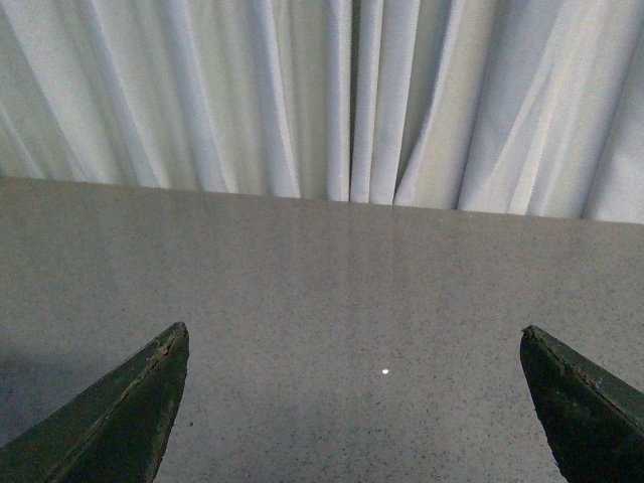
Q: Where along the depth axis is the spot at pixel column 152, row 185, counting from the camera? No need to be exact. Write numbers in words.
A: Seventy-six centimetres.
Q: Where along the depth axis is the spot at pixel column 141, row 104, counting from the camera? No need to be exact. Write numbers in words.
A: Sixty-eight centimetres.
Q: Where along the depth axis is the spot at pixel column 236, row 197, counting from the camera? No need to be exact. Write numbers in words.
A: Seventy-two centimetres.
